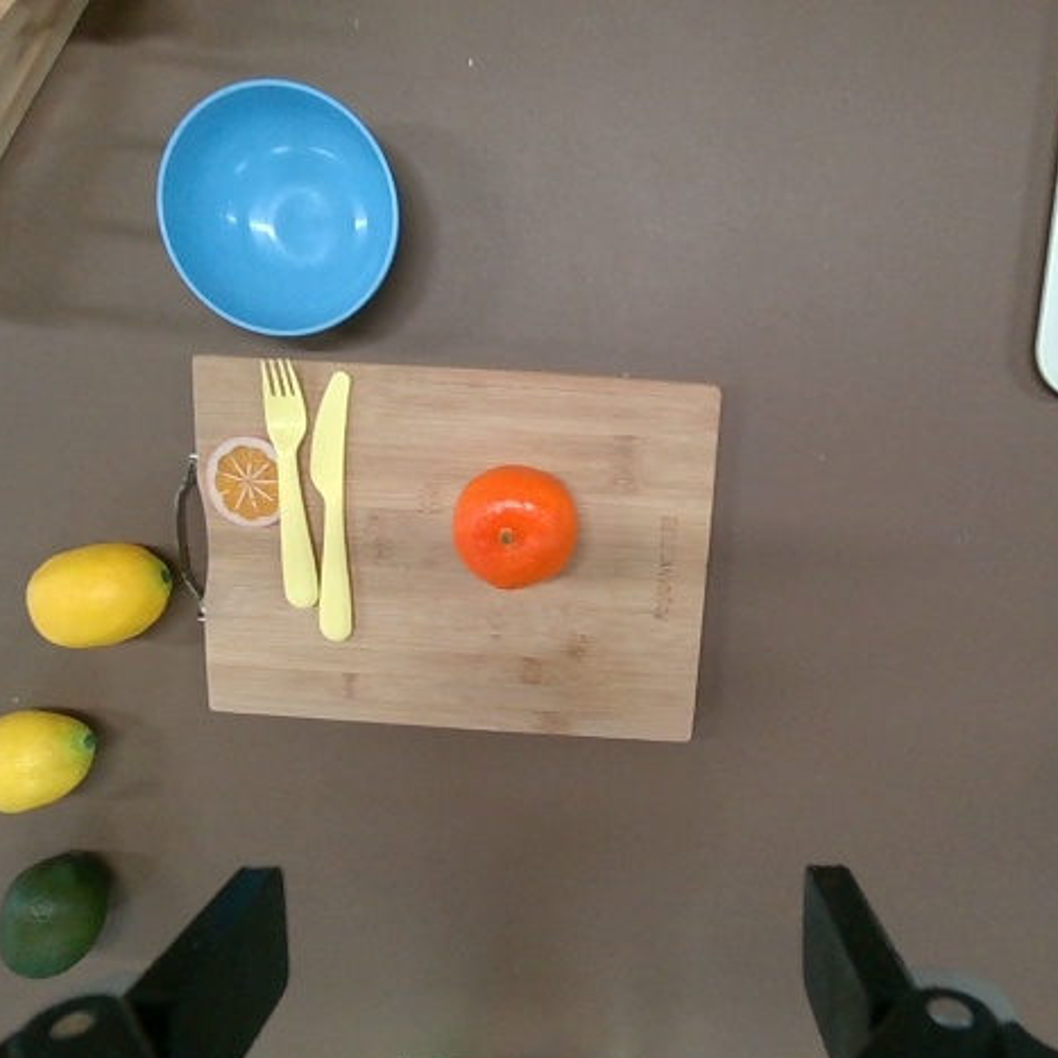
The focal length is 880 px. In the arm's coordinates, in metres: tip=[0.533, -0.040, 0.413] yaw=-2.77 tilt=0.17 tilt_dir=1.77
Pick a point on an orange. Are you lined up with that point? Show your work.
Orange: pixel (517, 526)
Where the gripper would land: (605, 488)
Error right in the image ≈ -0.049 m
Error up in the image ≈ -0.011 m
Image right, in the arm's axes = (cos(yaw), sin(yaw)) = (cos(-2.77), sin(-2.77)) = (-0.932, -0.363)
Image up, in the arm's axes = (-sin(yaw), cos(yaw)) = (0.363, -0.932)
Move = error right × image right + error up × image up = -0.049 × (-0.932, -0.363) + (-0.011) × (0.363, -0.932) = (0.042, 0.028) m
Target = tip + move = (0.533, -0.040) + (0.042, 0.028) = (0.575, -0.012) m
Distance to move = √(0.042² + 0.028²) = 0.050 m
Lined up (within 0.02 m)? 0.050 ≥ 0.02, so no
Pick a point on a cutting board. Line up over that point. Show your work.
Cutting board: pixel (587, 651)
Where the gripper would land: (605, 488)
Error right in the image ≈ -0.013 m
Error up in the image ≈ -0.108 m
Image right, in the arm's axes = (cos(yaw), sin(yaw)) = (cos(-2.77), sin(-2.77)) = (-0.932, -0.363)
Image up, in the arm's axes = (-sin(yaw), cos(yaw)) = (0.363, -0.932)
Move = error right × image right + error up × image up = -0.013 × (-0.932, -0.363) + (-0.108) × (0.363, -0.932) = (-0.027, 0.105) m
Target = tip + move = (0.533, -0.040) + (-0.027, 0.105) = (0.506, 0.065) m
Distance to move = √((-0.027)² + 0.105²) = 0.108 m
Lined up before the move (within 0.02 m)? 0.108 ≥ 0.02, so no
